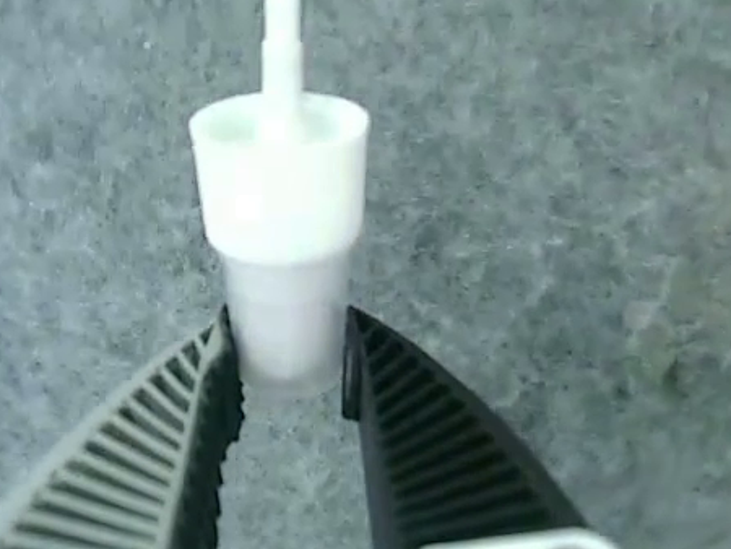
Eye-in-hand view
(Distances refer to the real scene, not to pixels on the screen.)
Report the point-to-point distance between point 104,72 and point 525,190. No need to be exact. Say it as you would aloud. one hundred twenty-five millimetres
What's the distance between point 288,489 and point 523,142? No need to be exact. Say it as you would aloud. one hundred nineteen millimetres
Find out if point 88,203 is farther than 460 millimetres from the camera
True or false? false
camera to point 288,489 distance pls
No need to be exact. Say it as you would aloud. two hundred three millimetres
